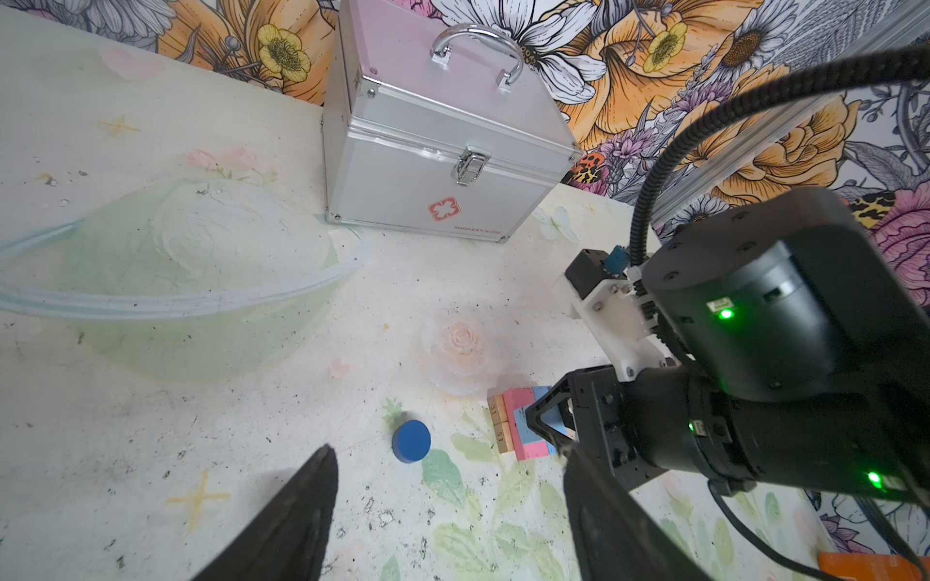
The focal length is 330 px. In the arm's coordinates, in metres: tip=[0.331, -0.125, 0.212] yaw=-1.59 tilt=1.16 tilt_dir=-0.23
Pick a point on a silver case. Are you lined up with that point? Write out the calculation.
Silver case: pixel (408, 110)
Going straight down, the gripper lands at: (331, 515)
Error right in the picture ≈ -0.015 m, after correcting for the viewing angle (in raw pixels, the point is right of the landing spot)
Error up in the picture ≈ 0.254 m
Picture right, in the arm's axes = (cos(yaw), sin(yaw)) = (cos(-1.59), sin(-1.59)) = (-0.019, -1.000)
Picture up, in the arm's axes = (-sin(yaw), cos(yaw)) = (1.000, -0.019)
Move = error right * picture right + error up * picture up = -0.015 * (-0.019, -1.000) + 0.254 * (1.000, -0.019) = (0.254, 0.010) m
Goal = tip + move = (0.331, -0.125) + (0.254, 0.010) = (0.585, -0.115) m
Length of the move = sqrt(0.254^2 + 0.010^2) = 0.254 m
Lined up (within 0.02 m)? 0.254 >= 0.02, so no
